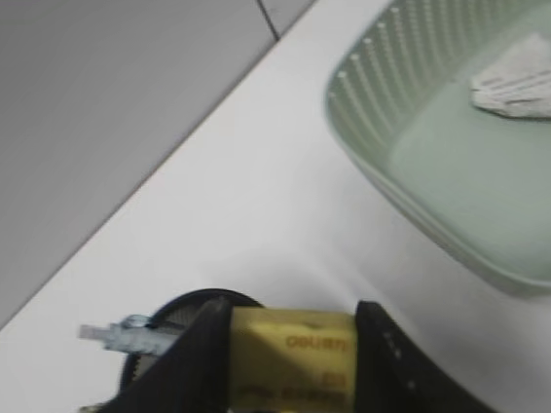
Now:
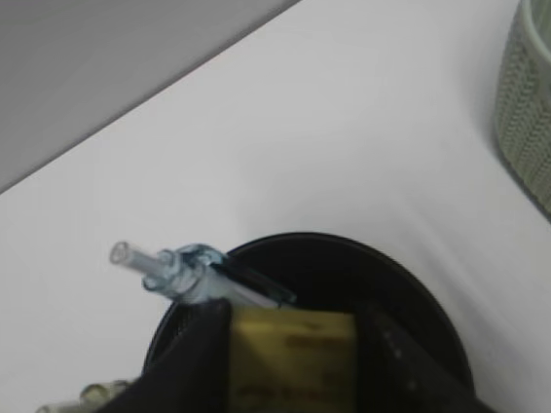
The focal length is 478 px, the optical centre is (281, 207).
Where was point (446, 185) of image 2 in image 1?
[359, 219]
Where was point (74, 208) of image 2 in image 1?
[98, 285]
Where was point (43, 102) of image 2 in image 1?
[63, 215]
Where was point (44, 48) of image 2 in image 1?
[54, 181]
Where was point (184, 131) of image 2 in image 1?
[167, 212]
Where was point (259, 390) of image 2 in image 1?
moved
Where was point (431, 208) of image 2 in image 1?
[350, 239]
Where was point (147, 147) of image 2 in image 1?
[143, 230]
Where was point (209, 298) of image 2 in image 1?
moved
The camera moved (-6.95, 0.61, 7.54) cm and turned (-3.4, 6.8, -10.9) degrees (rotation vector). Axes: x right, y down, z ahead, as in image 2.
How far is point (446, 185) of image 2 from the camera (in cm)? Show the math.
Same point in image 1: (359, 219)
Lens distortion: small
Without the rotation = (359, 219) rotated by (3.4, -6.8, 10.9) degrees = (301, 200)
Parallax in x = 301 − 446 = -145 px
Pixels from centre = 301 − 281 = 20 px
Depth = (focal length × move right − pixels from centre × move ahead) / parallax = (478 × (-6.95) − 20 × 7.54) / (-145) = (-3322.1 − 150.8) / (-145) = -3472.9 / (-145) = 24.0 cm
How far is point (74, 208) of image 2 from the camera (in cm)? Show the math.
Same point in image 1: (98, 285)
Lens distortion: small
Without the rotation = (98, 285) rotated by (3.4, -6.8, 10.9) degrees = (22, 217)
Parallax in x = 22 − 74 = -52 px
Pixels from centre = 22 − 281 = -259 px
Depth = (focal length × move right − pixels from centre × move ahead) / parallax = (478 × (-6.95) − (-259) × 7.54) / (-52) = (-3322.1 − (-1952.86)) / (-52) = -1369.24 / (-52) = 26.3 cm
